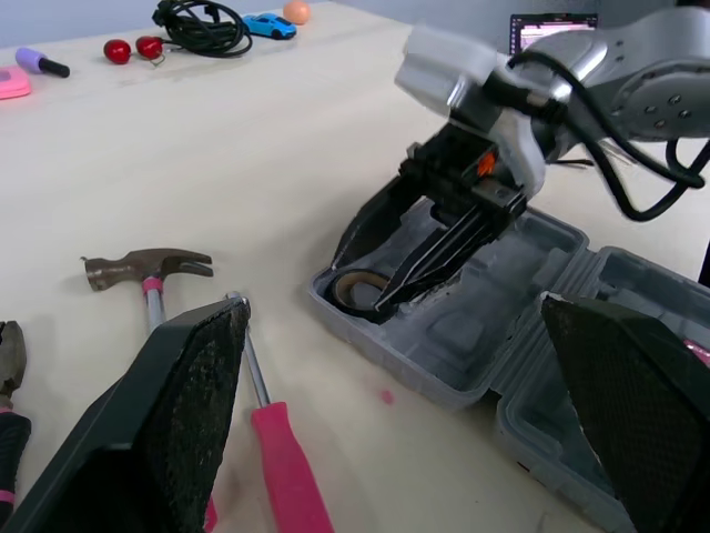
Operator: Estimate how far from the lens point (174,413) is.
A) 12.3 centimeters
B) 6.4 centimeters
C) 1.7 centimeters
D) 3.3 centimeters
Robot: B
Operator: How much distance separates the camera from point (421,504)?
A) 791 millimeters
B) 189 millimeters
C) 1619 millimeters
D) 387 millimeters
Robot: B
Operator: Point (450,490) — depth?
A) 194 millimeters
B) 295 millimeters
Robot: A
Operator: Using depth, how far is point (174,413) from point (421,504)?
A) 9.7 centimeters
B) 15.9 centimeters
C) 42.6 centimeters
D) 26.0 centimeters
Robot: B
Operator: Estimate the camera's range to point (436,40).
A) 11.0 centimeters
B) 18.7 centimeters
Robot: B
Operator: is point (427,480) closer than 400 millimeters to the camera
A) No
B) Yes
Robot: B
